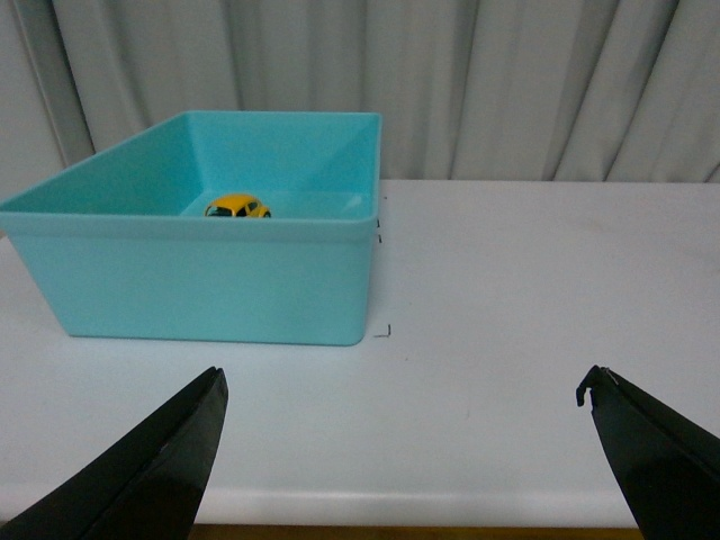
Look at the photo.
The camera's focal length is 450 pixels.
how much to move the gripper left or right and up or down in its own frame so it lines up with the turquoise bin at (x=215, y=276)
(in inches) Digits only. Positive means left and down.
+4.2, +3.2

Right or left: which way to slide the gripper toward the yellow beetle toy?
left

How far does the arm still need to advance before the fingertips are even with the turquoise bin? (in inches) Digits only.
7.3

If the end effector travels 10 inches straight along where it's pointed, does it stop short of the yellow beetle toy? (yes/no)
yes

